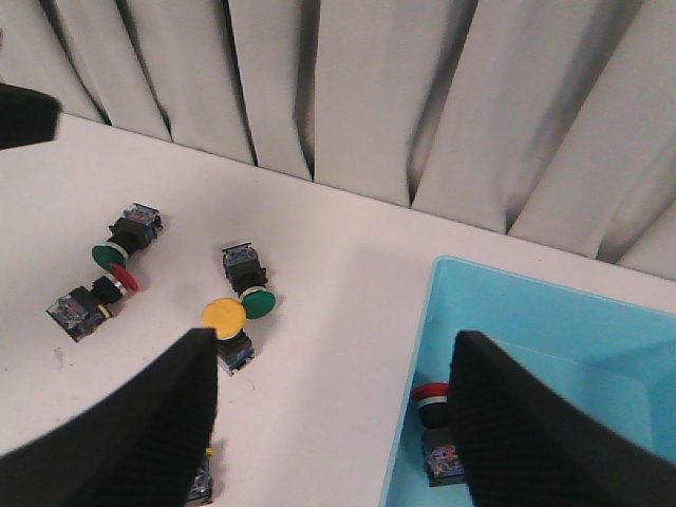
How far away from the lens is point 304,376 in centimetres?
50.2

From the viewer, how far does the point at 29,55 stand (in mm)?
650

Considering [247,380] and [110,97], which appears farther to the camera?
[110,97]

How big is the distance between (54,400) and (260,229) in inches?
10.46

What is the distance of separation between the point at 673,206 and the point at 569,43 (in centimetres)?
20.8

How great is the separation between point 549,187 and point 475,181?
0.241ft

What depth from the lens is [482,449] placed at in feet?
0.317

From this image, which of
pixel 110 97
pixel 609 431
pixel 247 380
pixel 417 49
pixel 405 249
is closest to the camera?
pixel 609 431

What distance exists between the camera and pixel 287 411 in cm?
48.0

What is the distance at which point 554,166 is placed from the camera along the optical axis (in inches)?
20.19

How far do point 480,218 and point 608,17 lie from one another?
0.840 ft

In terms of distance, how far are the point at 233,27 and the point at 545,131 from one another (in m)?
0.313

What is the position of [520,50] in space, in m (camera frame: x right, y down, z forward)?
(0.150, -0.154, 0.423)

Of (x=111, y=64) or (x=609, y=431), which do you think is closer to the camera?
(x=609, y=431)

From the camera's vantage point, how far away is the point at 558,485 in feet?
0.221

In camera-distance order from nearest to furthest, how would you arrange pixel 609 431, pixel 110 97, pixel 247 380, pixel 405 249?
pixel 609 431
pixel 247 380
pixel 405 249
pixel 110 97

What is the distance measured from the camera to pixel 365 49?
464mm

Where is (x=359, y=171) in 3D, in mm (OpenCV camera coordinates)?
(30, -82, 613)

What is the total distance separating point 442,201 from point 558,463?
21.85 inches

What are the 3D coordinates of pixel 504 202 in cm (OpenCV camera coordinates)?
(19.3, -4.4, 59.3)

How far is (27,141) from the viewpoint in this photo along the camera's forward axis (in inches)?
10.43

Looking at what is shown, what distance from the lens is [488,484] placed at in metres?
0.094

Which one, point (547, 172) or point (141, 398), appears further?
point (547, 172)
